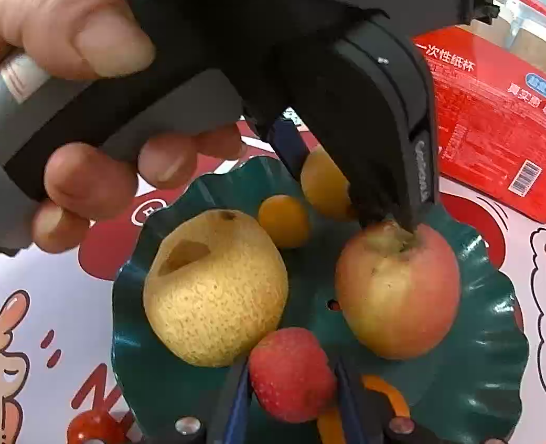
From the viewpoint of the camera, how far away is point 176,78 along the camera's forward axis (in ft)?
0.233

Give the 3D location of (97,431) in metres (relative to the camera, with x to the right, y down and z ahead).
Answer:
(-0.079, 0.085, 0.101)

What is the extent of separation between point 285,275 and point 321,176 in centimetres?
7.0

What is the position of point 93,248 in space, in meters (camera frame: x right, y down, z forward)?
(-0.127, 0.013, 0.201)

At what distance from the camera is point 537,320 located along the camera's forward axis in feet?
0.589

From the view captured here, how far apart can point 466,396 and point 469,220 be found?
0.577 feet

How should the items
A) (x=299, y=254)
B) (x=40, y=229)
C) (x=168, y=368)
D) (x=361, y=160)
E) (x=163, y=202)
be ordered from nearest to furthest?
(x=40, y=229) < (x=361, y=160) < (x=168, y=368) < (x=299, y=254) < (x=163, y=202)

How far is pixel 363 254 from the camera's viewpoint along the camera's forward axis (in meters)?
0.140

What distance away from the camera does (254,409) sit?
0.129 meters

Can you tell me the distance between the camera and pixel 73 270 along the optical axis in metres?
0.186

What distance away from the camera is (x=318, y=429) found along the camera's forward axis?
0.362ft

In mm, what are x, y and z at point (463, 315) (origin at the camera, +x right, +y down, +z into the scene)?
(117, 53, 165)

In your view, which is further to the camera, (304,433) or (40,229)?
(304,433)

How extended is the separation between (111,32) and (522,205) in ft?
1.199

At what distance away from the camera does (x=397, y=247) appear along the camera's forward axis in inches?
5.32

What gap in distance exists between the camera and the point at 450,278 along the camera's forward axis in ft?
0.408

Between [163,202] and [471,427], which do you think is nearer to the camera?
[471,427]

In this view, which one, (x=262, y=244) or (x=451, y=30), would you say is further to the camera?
(x=451, y=30)

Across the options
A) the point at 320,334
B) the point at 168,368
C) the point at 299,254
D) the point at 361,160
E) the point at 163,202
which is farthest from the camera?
the point at 163,202

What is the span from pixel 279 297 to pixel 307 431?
0.065m

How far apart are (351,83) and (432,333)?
110 mm

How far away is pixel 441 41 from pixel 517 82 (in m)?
0.075

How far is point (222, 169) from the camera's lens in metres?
0.270
